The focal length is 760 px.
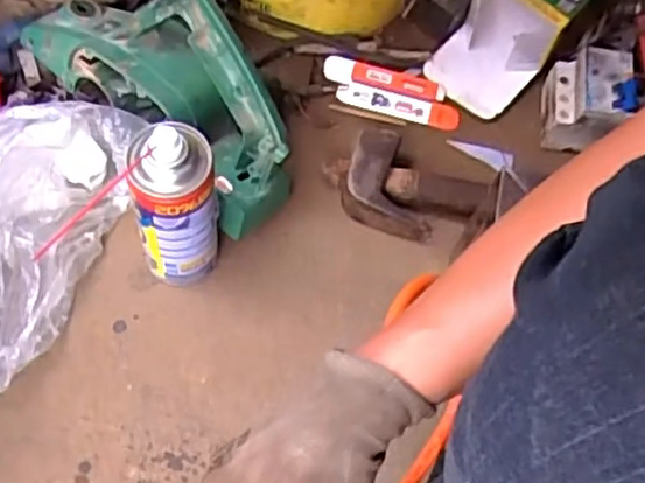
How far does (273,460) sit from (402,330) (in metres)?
0.090

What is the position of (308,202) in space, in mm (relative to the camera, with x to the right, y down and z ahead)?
(-14, -36, 728)

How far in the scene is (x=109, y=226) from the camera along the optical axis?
69.7cm

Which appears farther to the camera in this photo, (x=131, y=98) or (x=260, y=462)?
(x=131, y=98)

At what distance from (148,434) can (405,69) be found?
45.0cm

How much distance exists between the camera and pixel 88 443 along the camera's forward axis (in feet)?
1.978

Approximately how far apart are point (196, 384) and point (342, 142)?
284 mm

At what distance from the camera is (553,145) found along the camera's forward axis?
0.776 meters

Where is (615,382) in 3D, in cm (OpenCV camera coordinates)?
(4.9, 2.4, 13.2)

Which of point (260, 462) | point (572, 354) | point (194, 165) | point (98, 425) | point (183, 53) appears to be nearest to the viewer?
point (572, 354)

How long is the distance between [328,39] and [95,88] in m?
0.241

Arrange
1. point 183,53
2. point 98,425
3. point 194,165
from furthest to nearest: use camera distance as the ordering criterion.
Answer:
point 183,53, point 98,425, point 194,165

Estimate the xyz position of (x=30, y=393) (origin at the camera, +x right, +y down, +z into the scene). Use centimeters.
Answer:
(-24.7, 12.8, 61.5)

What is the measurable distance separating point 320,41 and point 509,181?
0.303 metres

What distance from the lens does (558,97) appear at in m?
0.761

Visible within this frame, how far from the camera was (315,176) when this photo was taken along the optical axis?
2.425 feet

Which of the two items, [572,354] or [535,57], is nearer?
[572,354]

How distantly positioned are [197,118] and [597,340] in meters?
0.563

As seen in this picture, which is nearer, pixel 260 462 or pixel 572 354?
pixel 572 354

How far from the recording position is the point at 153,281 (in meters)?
0.672

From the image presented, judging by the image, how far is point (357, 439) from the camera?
1.175 ft

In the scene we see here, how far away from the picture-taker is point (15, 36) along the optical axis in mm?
729

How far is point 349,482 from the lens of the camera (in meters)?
0.349
